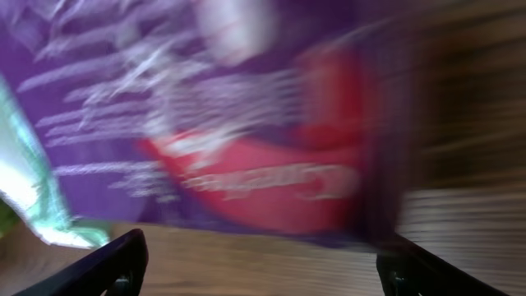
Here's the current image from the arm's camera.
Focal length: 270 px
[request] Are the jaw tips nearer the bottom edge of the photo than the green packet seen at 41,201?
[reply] yes
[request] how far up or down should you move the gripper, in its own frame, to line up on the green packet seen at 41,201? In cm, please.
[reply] down by 2.6 cm
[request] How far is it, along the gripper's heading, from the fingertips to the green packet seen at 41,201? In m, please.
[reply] approx. 0.060 m
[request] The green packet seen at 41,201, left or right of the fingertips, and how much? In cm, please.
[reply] left by 13.4 cm
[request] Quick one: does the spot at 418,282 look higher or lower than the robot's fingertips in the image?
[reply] lower
